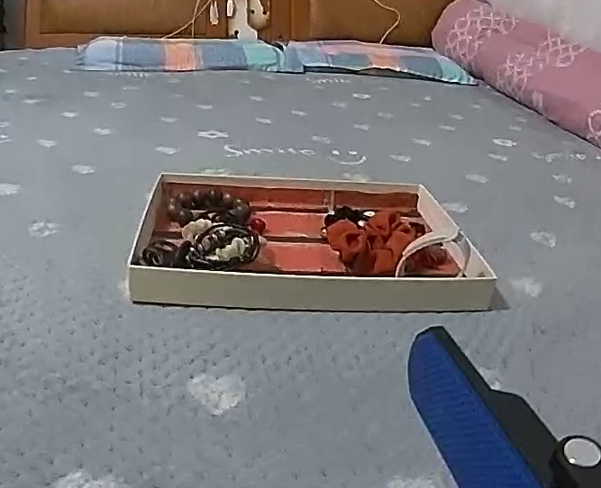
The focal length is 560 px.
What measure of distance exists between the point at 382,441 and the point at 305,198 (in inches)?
15.35

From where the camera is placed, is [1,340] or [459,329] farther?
[459,329]

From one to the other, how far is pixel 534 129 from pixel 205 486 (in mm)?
1215

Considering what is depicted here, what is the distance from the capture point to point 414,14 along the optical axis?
2026 mm

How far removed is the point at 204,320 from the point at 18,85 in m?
1.114

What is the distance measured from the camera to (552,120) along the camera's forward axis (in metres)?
1.349

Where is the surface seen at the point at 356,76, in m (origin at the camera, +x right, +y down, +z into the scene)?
(0.185, -0.510, 1.679)

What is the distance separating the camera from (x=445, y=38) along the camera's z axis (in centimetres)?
192.0

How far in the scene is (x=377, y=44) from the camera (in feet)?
6.259

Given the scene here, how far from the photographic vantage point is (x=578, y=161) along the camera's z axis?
3.310ft

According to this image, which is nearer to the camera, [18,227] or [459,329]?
[459,329]

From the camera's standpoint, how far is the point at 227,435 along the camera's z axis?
33.9cm

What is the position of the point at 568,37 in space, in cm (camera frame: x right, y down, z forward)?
(87.6, -60.3, 152.9)

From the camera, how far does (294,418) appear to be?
0.362 m

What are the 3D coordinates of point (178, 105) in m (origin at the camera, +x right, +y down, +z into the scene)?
(-0.259, -0.299, 1.158)

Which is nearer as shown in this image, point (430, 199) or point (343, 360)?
point (343, 360)

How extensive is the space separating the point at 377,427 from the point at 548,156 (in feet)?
2.804

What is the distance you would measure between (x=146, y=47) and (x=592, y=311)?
148.9 centimetres

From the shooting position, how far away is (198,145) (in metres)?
0.898

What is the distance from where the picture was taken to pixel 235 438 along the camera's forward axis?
0.337 meters

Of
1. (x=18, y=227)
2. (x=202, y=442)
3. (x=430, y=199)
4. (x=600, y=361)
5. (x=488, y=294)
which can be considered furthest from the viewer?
(x=430, y=199)

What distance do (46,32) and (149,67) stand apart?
24.01 inches

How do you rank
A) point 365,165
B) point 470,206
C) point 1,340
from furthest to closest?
point 365,165 → point 470,206 → point 1,340
